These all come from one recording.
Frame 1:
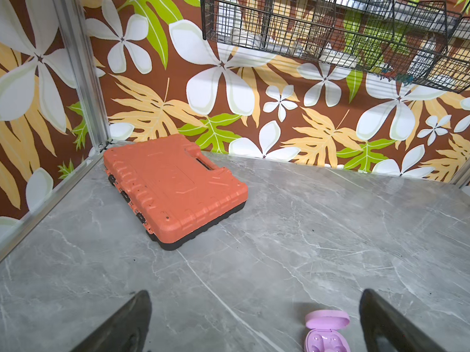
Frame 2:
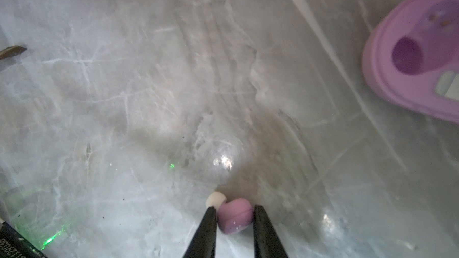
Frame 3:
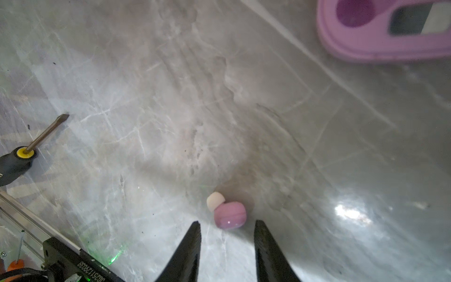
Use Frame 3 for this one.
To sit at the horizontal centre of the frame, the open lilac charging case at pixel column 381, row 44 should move left.
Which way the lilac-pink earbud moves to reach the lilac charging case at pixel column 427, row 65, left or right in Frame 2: right.
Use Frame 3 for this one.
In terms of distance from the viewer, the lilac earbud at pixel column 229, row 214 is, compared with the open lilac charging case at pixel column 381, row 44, farther.
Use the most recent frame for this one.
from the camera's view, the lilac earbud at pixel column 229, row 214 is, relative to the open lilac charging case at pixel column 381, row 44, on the left.
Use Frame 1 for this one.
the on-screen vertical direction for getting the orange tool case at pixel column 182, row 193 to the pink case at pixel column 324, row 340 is down
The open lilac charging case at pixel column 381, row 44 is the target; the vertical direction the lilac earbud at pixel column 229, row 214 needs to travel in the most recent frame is up.
